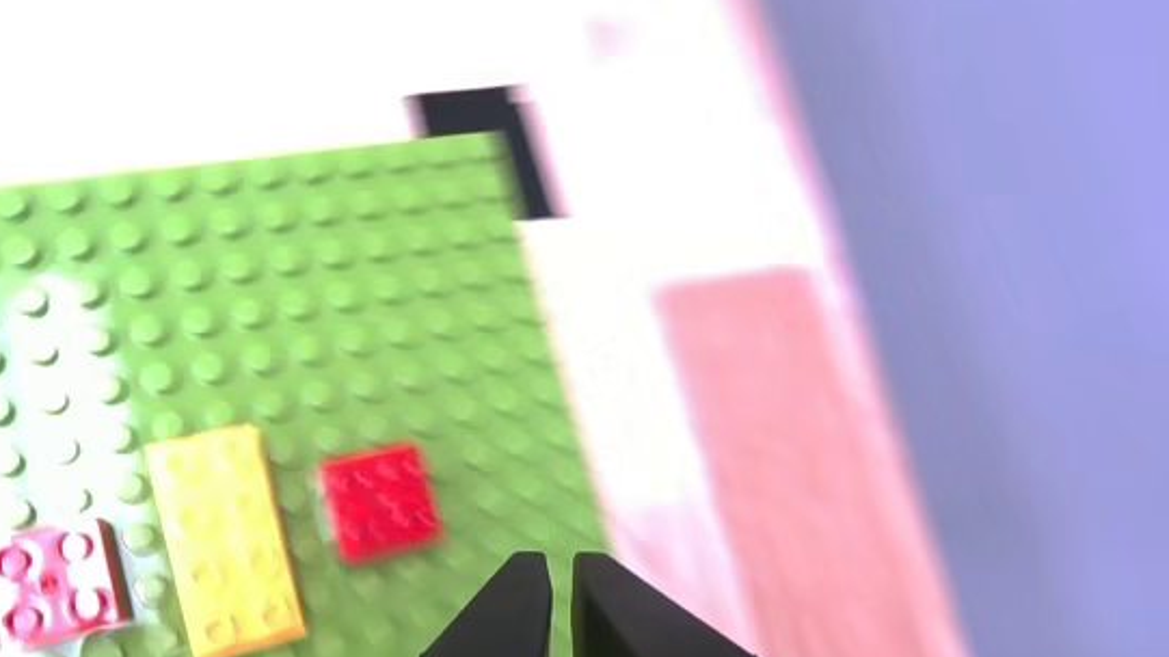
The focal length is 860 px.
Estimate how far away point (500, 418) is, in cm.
30.5
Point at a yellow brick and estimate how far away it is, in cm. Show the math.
Pixel: (210, 480)
Edge pixels: (200, 434), (250, 649)
Size in pixels = sqrt((250 - 200)^2 + (649 - 434)^2) = 221 px
Actual size: about 6.6 cm
Distance from the camera = focal length * actual size / size in pixels = 860 * 6.6 / 221 = 25.7 cm
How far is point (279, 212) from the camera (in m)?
0.29
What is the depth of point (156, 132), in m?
0.29
